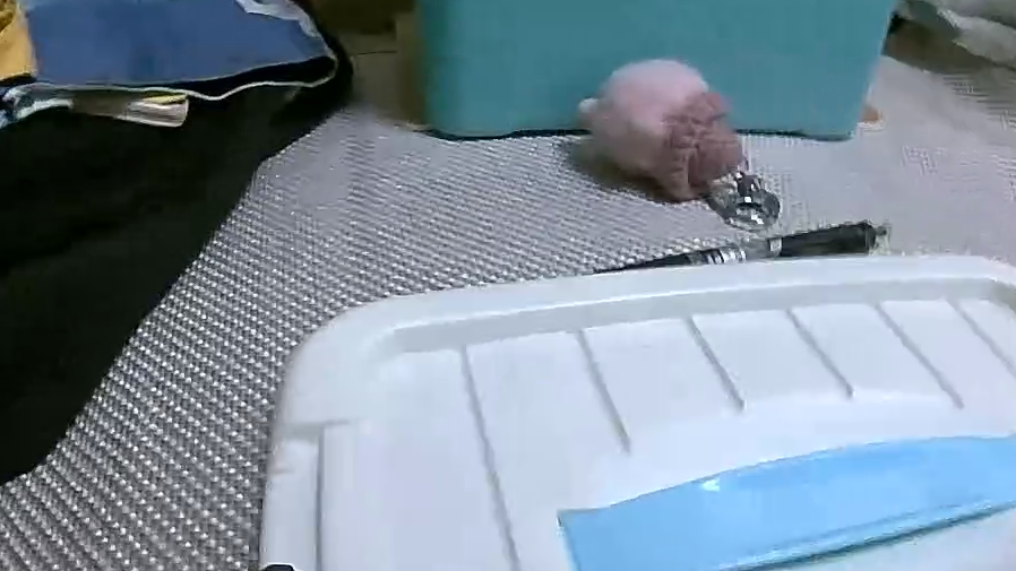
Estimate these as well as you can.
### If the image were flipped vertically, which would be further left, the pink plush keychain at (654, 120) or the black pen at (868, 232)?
the pink plush keychain

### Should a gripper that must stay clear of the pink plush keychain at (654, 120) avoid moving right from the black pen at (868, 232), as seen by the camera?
no

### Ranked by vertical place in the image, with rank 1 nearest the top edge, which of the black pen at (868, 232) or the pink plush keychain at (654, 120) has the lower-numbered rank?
the pink plush keychain

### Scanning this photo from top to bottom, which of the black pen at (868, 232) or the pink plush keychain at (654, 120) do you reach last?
the black pen

